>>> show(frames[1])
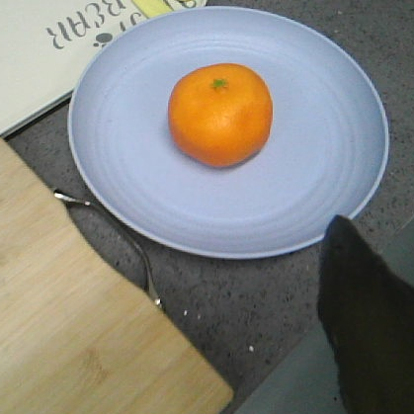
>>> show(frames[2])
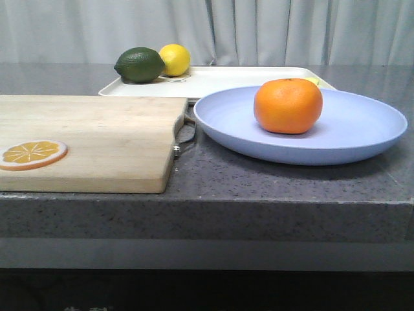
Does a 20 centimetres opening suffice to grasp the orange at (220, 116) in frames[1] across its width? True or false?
true
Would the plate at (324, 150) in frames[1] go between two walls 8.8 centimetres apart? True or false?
false
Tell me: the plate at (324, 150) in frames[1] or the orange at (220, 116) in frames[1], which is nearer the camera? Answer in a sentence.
The nearer one is the orange.
